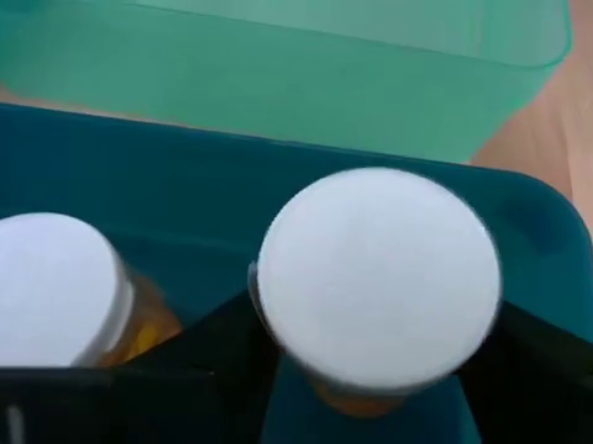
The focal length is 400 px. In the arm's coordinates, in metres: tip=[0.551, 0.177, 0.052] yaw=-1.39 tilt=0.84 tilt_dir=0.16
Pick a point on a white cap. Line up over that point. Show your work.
White cap: pixel (376, 278)
Spot straight below the gripper: (366, 296)
Error right in the picture ≈ -0.003 m
Error up in the picture ≈ -0.011 m (measured in the arm's xy plane; from this camera angle, the point appears above the landing spot)
Picture right, in the arm's axes = (cos(yaw), sin(yaw)) = (cos(-1.39), sin(-1.39)) = (0.180, -0.984)
Picture up, in the arm's axes = (-sin(yaw), cos(yaw)) = (0.984, 0.180)
Move = error right * picture right + error up * picture up = -0.003 * (0.180, -0.984) + (-0.011) * (0.984, 0.180) = (-0.011, 0.001) m
Target = tip + move = (0.551, 0.177) + (-0.011, 0.001) = (0.540, 0.178) m
Length of the move = sqrt((-0.011)^2 + 0.001^2) = 0.011 m
Lined up already (within 0.02 m)? 0.011 < 0.02, so yes
